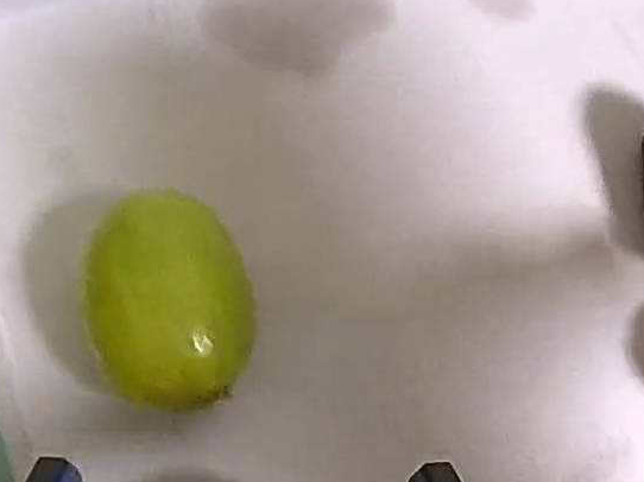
**With the gripper fingers opening to 2 cm, is the green fruit @ column 168, row 289 too wide to fit between them?
(1) No (2) Yes**
(2)

**In which horizontal direction must the green fruit @ column 168, row 289 be translated to be centred in the frame?
(1) right (2) left**
(1)

